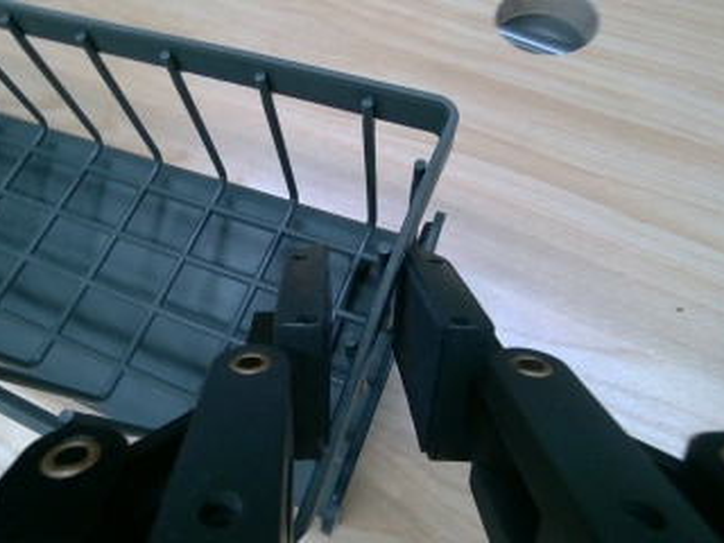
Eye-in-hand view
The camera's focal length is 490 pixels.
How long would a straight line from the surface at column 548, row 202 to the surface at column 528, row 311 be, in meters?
approximately 0.051 meters
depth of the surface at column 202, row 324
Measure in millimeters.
approximately 174 millimeters
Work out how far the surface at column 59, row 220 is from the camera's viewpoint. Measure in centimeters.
approximately 19.0 centimeters
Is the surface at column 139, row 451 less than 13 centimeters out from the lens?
yes
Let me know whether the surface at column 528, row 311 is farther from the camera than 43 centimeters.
no
